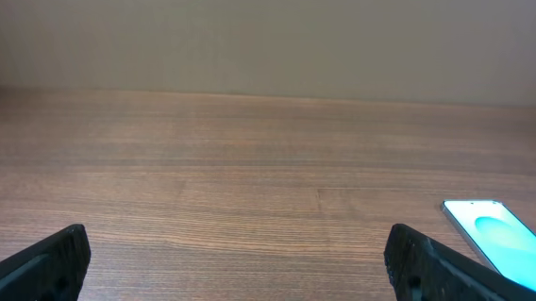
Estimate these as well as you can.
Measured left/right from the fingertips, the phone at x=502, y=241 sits 26.4 centimeters right.
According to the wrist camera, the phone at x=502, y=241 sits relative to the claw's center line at 16.0 centimeters down.
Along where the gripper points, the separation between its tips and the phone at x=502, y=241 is 15.5 centimeters.
